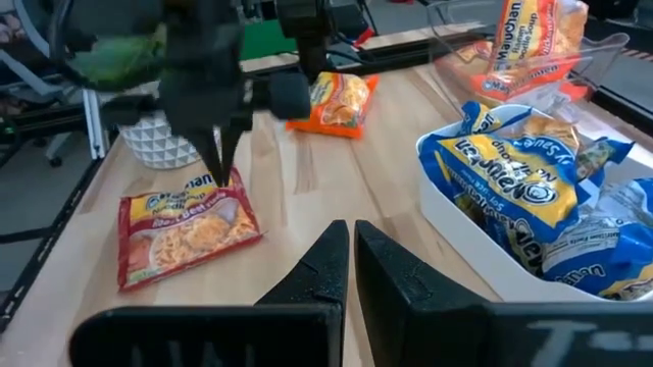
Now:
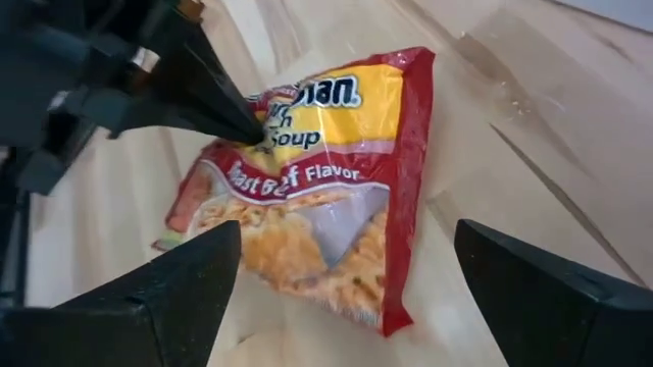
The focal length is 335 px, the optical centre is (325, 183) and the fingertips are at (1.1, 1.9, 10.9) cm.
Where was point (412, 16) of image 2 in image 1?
[370, 198]
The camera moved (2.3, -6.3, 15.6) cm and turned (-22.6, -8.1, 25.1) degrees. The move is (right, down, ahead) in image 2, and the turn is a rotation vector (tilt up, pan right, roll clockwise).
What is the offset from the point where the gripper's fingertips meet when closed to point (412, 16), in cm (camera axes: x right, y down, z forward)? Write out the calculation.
Same point in image 1: (370, 198)
Lens distortion: small
Corrected for the turn = (370, 198) rotated by (22.6, 8.1, -25.1) degrees = (395, 29)
Parallax in x = 395 - 412 = -17 px
Pixels from centre = 395 - 325 = 70 px
Depth = (focal length * move right - pixels from centre * move ahead) / parallax = (335 * 2.3 - 70 * 15.6) / (-17) = (770.5 - 1092) / (-17) = -321.5 / (-17) = 18.9 cm
Right of the camera = (x - centre x) * depth / focal length = (412 - 325) * 18.9 / 335 = 4.9 cm
Down from the camera = (y - centre y) * depth / focal length = (16 - 183) * 18.9 / 335 = -9.4 cm
Offset = (right, down, depth) - fingertips = (4.9, -9.4, 18.9) - (1.1, 1.9, 10.9) = (3.8, -11.3, 8.0) cm
Between the fingers? no
